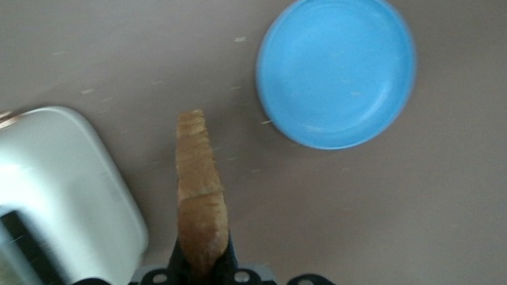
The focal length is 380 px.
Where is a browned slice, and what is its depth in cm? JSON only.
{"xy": [203, 220], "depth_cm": 12.8}
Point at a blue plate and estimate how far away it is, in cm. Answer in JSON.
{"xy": [337, 65], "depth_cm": 48.3}
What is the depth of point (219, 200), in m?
0.135
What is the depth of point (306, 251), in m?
0.537
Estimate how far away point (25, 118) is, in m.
0.403
